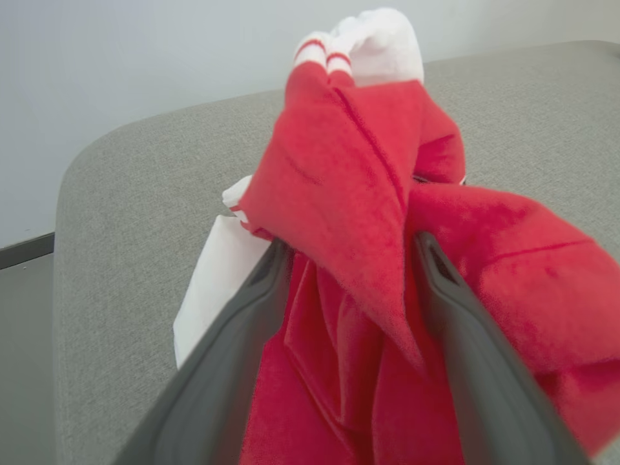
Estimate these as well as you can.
the spot at (44, 155) depth value: 22 in
depth reading for the spot at (542, 187): 9 in
the spot at (121, 87) or the spot at (490, 140) nearer camera: The spot at (490, 140)
